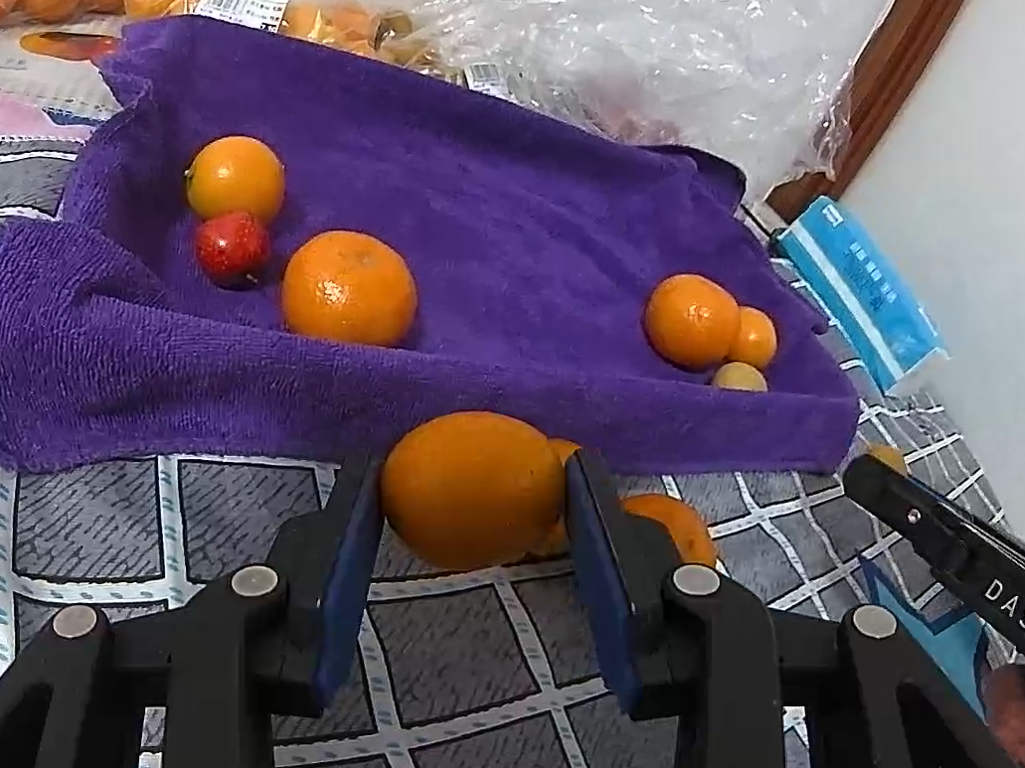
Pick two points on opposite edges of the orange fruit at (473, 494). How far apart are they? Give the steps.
Real size: about 2.9 cm
Endpoints: (457, 412), (488, 565)
Size in pixels = sqrt((488 - 457)^2 + (565 - 412)^2) = 156 px
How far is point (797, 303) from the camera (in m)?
0.305
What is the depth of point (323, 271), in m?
0.167
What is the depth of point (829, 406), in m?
0.240
